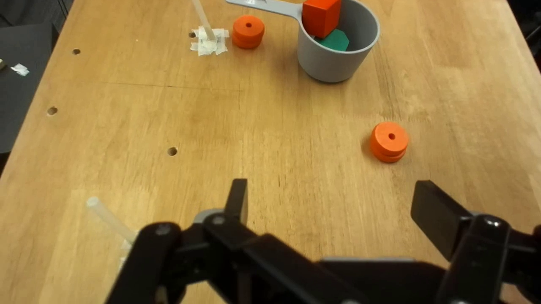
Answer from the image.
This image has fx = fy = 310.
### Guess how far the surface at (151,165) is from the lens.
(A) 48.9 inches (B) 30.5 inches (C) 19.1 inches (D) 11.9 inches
D

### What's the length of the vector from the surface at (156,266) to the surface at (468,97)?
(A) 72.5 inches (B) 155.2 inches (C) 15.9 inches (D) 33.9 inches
C

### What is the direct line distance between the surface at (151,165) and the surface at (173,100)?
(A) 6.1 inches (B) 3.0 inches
B

